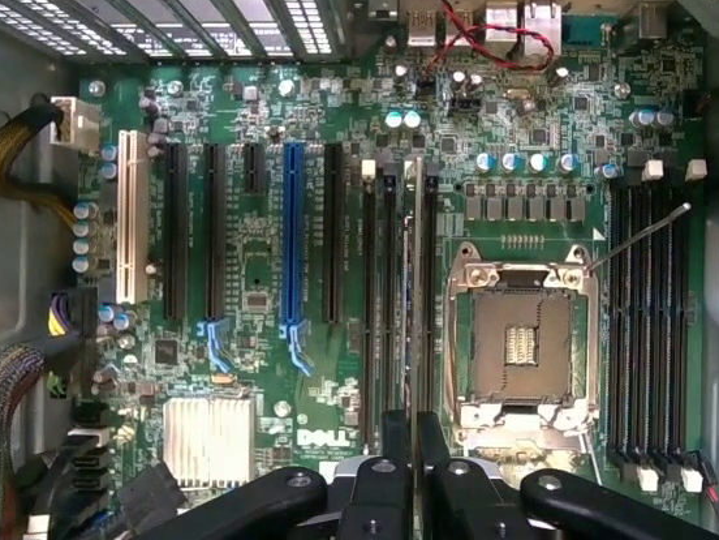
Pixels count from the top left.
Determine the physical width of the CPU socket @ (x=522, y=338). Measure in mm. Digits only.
77

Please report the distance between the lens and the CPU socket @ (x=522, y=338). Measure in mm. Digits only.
260

